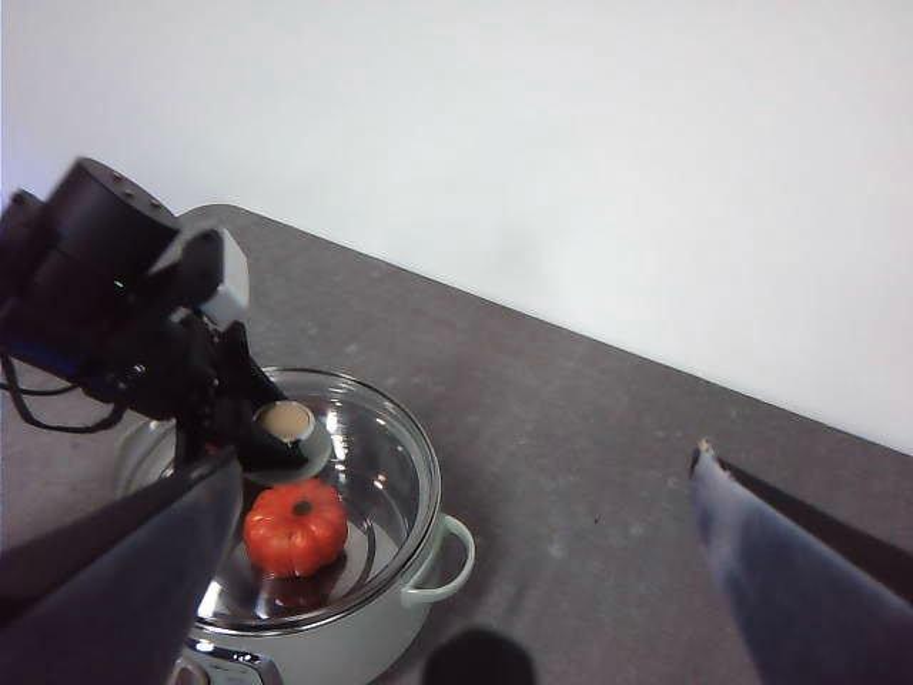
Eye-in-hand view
<question>Would a move to the left bring the gripper in line with the orange pumpkin?</question>
<answer>yes</answer>
<question>How big is the sideways gap from the hand to the pot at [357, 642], and which way, in inches?</question>
<answer>3.0 in to the left</answer>
<question>What lateral offset separates the lid from the gripper's fingertips, in inches?</question>
<answer>2.8 in to the left</answer>
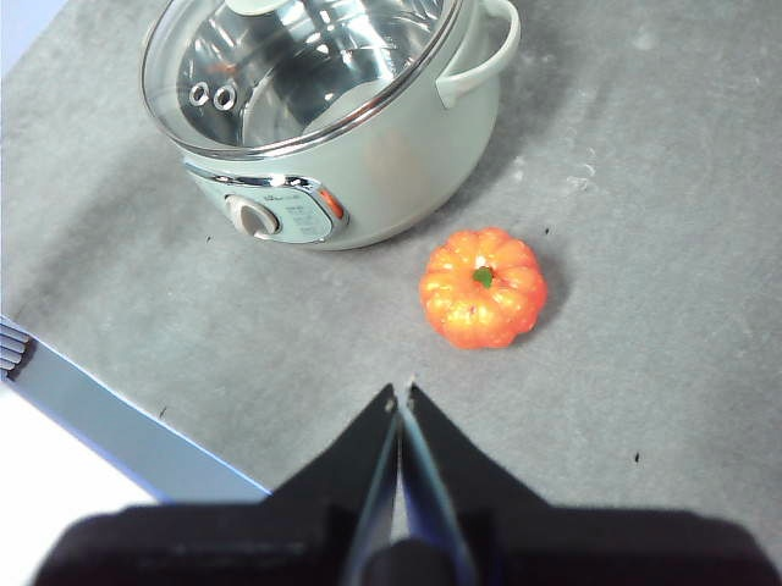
<question>Would a move to the left bring the gripper in line with the pumpkin?</question>
<answer>no</answer>
<question>How big is the sideways gap from the hand to the pot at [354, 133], and which way, in inches?</question>
<answer>1.0 in to the left</answer>
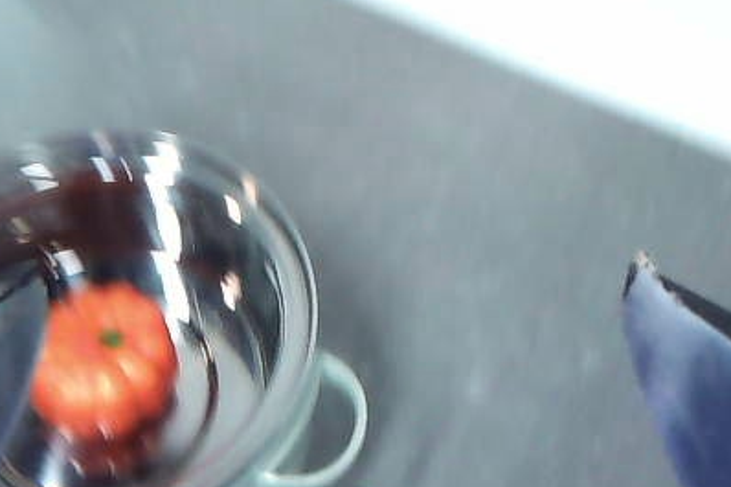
<question>Would a move to the left bring the gripper in line with the orange pumpkin?</question>
<answer>yes</answer>
<question>How big is the sideways gap from the hand to the pot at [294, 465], and which way, in inches?</question>
<answer>0.8 in to the left</answer>
